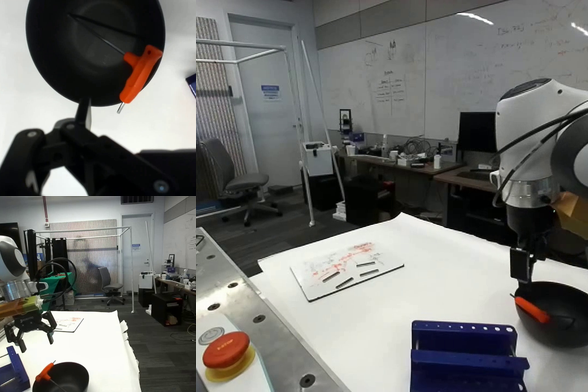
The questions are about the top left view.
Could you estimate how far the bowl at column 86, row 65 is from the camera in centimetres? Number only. 34.0
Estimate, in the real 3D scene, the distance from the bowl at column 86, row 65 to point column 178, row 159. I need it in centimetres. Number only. 27.1
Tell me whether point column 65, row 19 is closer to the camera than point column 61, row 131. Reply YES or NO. NO
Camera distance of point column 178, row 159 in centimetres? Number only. 8.7
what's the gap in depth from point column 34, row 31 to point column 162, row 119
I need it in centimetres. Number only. 6.7
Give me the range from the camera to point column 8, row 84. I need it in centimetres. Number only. 40.8
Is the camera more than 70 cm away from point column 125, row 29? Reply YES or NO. NO
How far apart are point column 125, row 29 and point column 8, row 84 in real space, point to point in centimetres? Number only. 25.1
